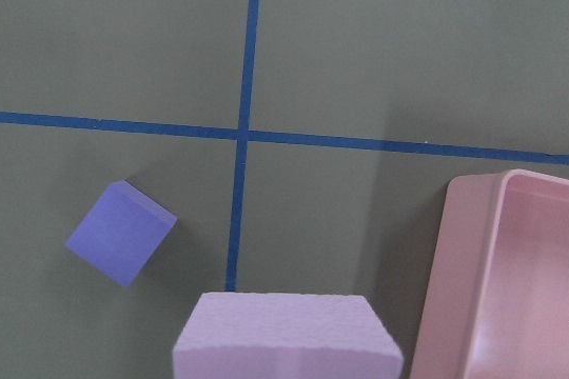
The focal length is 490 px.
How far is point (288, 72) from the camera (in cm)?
46.2
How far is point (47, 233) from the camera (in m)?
0.444
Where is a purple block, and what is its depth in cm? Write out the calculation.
Location: (126, 224)
Edge pixels: (91, 210), (151, 254)
Size in pixels = sqrt((151 - 91)^2 + (254 - 210)^2) = 74 px
Physical size ≈ 5.9 cm
Depth = focal length * physical size / size in pixels = 490 * 5.9 / 74 = 39.1 cm
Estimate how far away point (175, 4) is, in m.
0.456
